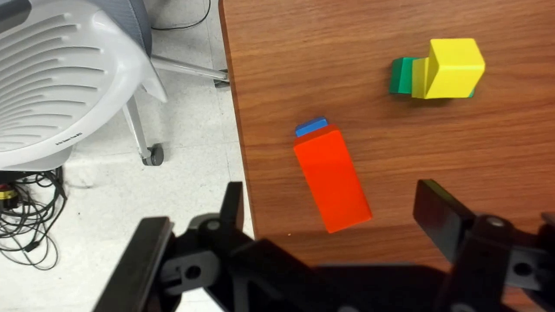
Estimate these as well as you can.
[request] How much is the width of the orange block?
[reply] 28 mm
